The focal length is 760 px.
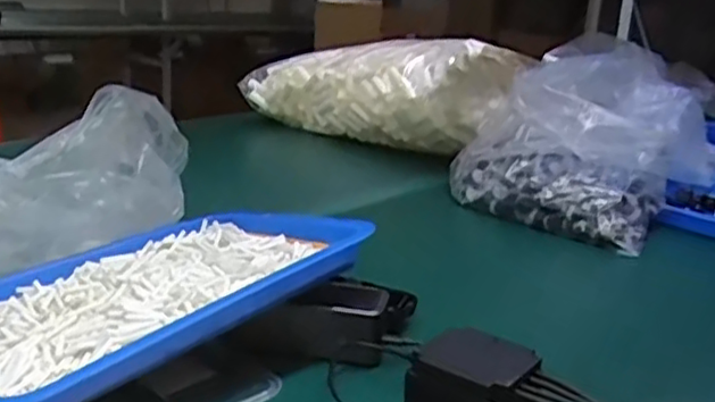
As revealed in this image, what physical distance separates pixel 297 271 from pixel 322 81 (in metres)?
0.948

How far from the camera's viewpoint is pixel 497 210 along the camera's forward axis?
104.9 centimetres

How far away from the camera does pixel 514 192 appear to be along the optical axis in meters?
1.042

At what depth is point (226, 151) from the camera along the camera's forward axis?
154.6 cm

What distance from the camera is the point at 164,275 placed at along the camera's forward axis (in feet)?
1.981

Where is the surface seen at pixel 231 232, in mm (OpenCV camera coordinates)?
(-125, 31, 749)

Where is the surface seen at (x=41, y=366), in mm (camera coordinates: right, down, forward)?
(-215, 113, 513)

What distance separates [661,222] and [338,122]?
2.121 ft

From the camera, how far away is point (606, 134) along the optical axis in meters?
1.036

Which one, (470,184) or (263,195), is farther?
(263,195)

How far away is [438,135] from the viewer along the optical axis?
4.242 ft

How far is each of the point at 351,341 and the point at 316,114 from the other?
0.944 metres

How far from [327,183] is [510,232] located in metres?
0.484

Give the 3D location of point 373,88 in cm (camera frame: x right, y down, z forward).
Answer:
(2.9, -20.6, 137.7)

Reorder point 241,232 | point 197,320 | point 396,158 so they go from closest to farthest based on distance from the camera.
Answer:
point 197,320 → point 241,232 → point 396,158

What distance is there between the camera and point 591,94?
1191 millimetres

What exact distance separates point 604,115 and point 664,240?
18.7cm

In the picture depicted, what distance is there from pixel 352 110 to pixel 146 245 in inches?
28.82

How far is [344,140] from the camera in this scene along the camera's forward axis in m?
1.494

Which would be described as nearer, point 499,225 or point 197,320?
point 197,320

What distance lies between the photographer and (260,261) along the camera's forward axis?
643 mm

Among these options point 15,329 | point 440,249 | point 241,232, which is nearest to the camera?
point 15,329

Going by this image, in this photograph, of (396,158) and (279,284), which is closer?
(279,284)
